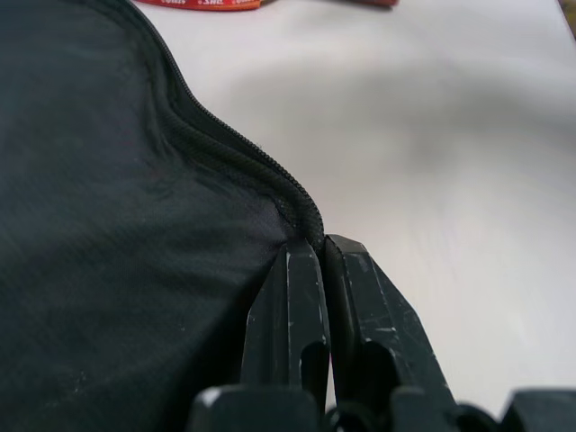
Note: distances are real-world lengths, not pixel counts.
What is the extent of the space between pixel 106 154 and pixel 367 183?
0.109 metres

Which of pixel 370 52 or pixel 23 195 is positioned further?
pixel 370 52

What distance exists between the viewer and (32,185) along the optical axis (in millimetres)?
109

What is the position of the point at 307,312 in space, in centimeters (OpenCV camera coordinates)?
(0.4, 1.7, 6.5)

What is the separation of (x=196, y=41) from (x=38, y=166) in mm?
154

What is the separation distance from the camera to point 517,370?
0.115 m

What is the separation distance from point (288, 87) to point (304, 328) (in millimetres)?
173

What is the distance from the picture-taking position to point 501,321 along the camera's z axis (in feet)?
0.411

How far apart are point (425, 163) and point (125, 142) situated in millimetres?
136

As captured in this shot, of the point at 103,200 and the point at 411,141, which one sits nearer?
the point at 103,200

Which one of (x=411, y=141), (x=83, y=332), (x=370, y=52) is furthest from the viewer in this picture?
(x=370, y=52)

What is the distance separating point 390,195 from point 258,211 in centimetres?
7.5

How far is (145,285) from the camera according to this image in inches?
3.60

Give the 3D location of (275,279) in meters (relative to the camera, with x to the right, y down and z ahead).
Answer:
(-0.003, 0.013, 0.074)

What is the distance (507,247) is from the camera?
0.481 ft

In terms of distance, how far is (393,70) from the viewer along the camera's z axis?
22.8 centimetres

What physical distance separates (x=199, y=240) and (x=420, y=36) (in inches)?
9.74

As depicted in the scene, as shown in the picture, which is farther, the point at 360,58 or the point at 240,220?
the point at 360,58

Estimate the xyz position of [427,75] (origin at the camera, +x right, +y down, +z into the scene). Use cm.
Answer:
(9.0, -9.3, 22.8)

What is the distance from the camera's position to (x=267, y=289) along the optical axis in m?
0.071

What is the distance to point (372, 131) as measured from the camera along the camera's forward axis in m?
0.187

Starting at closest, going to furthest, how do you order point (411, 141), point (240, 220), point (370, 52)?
1. point (240, 220)
2. point (411, 141)
3. point (370, 52)

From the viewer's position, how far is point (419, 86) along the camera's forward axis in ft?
0.715
